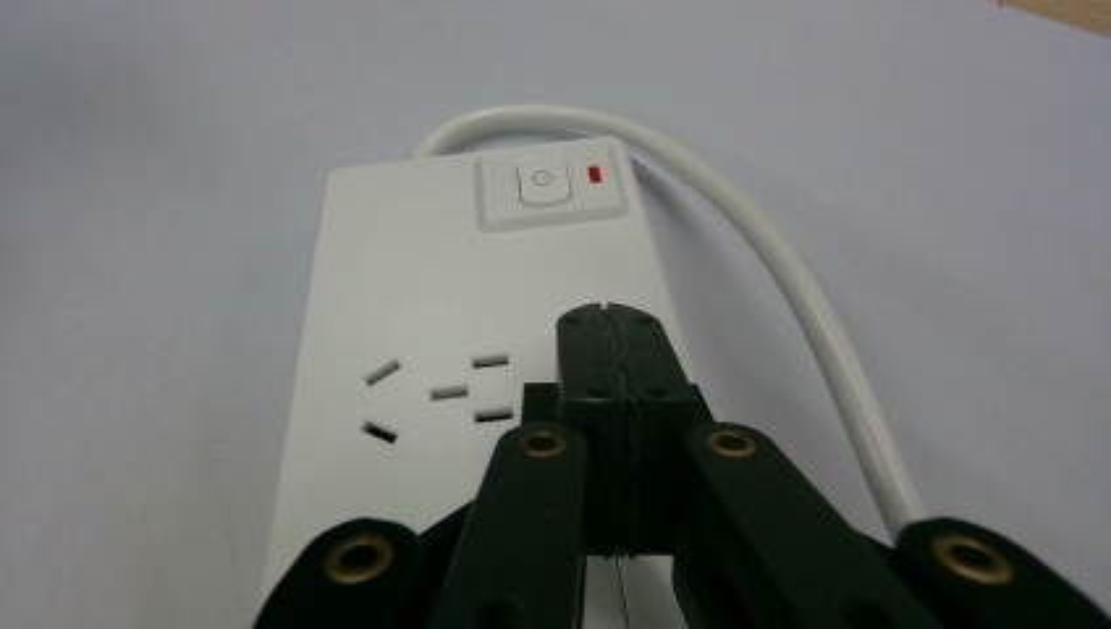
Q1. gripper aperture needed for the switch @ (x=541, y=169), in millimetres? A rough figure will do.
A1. about 12 millimetres

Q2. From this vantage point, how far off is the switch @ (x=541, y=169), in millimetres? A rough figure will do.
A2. about 151 millimetres

